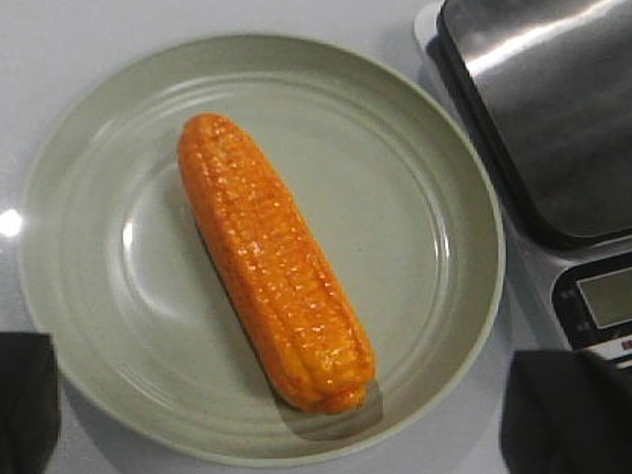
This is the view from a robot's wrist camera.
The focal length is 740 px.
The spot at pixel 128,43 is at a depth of 37.2cm.
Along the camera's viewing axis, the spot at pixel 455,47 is 34.9cm out.
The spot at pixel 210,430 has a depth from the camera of 27.9cm.
